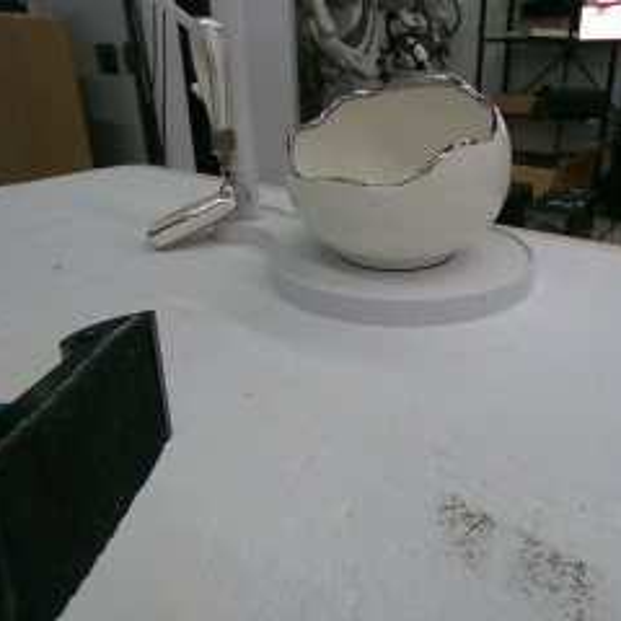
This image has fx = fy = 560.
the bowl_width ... 4.8 inches
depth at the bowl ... 11.5 inches
